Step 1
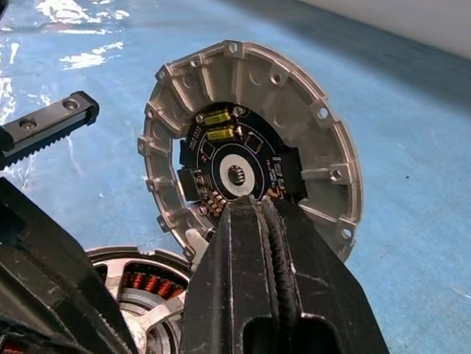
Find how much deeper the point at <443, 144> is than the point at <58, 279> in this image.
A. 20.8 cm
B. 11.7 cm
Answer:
A. 20.8 cm
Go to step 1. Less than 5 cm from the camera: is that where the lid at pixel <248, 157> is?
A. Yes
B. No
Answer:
B. No
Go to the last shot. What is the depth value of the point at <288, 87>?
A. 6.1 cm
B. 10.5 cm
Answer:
B. 10.5 cm
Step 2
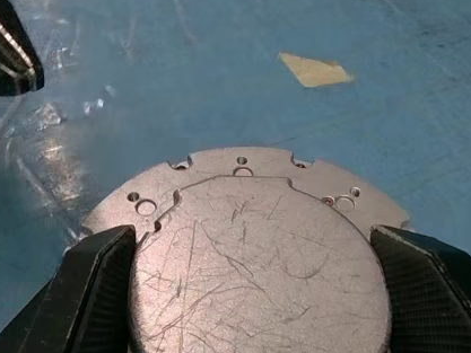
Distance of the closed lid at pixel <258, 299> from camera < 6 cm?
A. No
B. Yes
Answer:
A. No
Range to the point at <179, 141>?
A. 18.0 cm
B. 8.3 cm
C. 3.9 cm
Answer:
A. 18.0 cm
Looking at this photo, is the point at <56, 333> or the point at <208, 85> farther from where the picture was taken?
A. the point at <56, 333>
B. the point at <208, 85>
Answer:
B. the point at <208, 85>
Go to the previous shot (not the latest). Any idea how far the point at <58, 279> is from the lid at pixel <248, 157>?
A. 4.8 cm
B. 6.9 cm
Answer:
B. 6.9 cm
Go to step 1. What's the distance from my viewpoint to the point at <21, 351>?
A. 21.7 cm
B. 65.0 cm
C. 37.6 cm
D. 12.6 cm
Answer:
D. 12.6 cm
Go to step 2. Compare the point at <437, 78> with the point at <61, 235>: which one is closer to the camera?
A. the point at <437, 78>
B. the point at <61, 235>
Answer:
B. the point at <61, 235>
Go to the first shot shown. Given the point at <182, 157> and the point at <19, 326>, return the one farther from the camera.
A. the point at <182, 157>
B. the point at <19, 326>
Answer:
A. the point at <182, 157>
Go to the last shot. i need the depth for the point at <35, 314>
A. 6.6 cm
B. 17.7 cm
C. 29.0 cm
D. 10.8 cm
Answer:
A. 6.6 cm
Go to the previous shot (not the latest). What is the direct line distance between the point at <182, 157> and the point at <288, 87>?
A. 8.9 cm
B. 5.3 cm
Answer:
B. 5.3 cm
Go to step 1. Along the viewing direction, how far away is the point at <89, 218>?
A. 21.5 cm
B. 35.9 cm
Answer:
A. 21.5 cm
